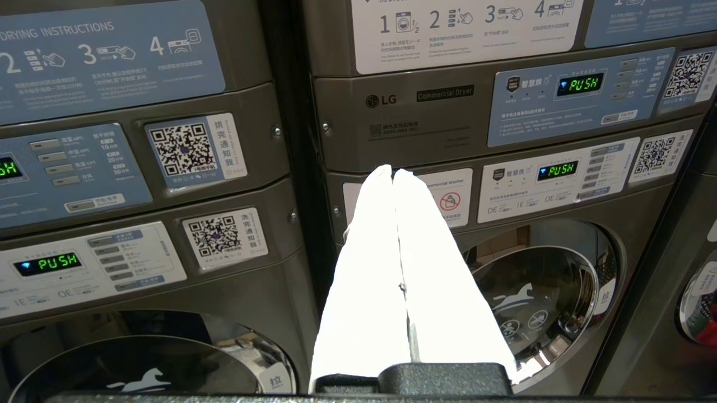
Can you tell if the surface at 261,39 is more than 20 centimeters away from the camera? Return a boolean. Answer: True
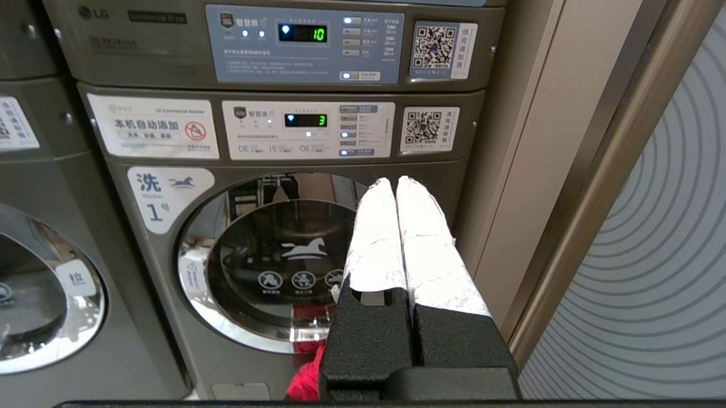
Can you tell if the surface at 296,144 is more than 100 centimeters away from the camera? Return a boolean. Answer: False
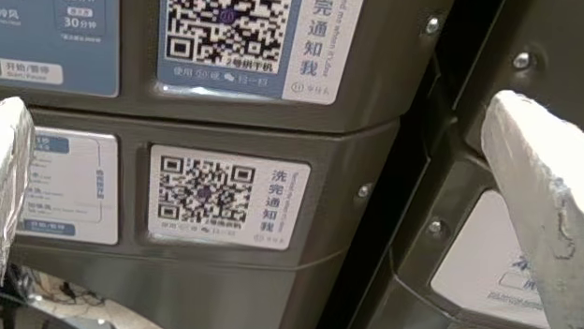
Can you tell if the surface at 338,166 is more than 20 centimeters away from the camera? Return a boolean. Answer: True
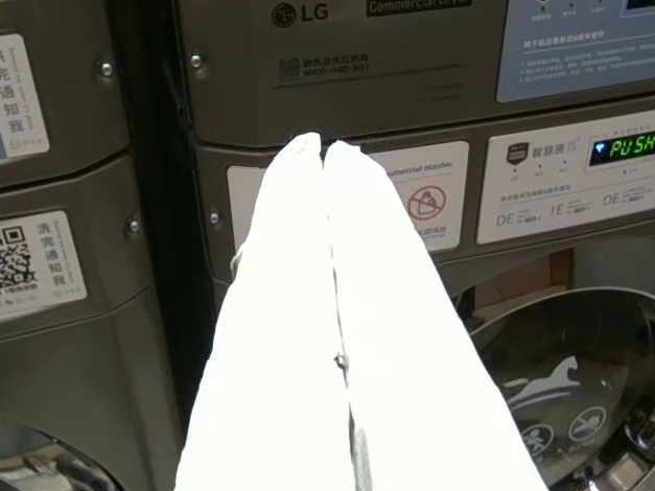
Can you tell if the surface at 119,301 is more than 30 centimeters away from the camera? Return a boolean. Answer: True
